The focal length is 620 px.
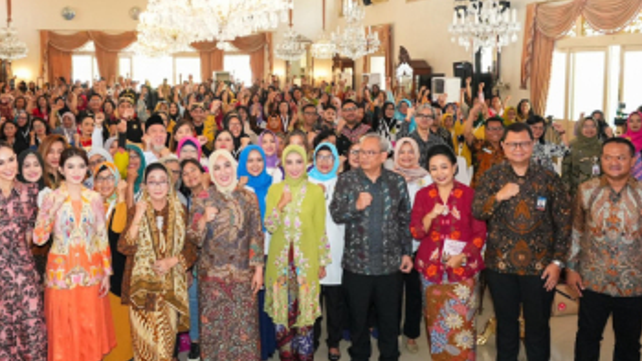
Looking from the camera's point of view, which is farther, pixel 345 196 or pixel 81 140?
pixel 81 140

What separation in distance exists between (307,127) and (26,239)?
4.07 m

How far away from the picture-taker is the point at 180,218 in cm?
359

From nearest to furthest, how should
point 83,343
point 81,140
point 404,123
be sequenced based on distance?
1. point 83,343
2. point 81,140
3. point 404,123

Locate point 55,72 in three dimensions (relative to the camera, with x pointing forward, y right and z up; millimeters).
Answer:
(19474, -8563, 3492)

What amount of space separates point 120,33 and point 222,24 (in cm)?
1543

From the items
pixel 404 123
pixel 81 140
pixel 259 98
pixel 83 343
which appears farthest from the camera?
pixel 259 98

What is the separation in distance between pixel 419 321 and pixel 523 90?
8208mm

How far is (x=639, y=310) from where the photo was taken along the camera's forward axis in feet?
11.6

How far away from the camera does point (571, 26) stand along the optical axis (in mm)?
10509

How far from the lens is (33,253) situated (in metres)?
3.47

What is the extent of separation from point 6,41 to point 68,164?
10.9 metres

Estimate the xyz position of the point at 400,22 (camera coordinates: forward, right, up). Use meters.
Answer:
(16.06, 1.98, 3.99)

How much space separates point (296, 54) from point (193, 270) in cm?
1164

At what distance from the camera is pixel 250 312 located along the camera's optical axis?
373 centimetres

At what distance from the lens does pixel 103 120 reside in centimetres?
742

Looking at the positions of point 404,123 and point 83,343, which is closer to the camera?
point 83,343

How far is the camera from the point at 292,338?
13.2ft

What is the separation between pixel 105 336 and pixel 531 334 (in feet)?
8.27

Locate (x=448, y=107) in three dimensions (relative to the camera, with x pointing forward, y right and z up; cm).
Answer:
(853, 168, 98)

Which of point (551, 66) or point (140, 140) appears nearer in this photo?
point (140, 140)

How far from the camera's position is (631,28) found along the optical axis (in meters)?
9.57

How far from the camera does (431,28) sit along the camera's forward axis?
14.6m
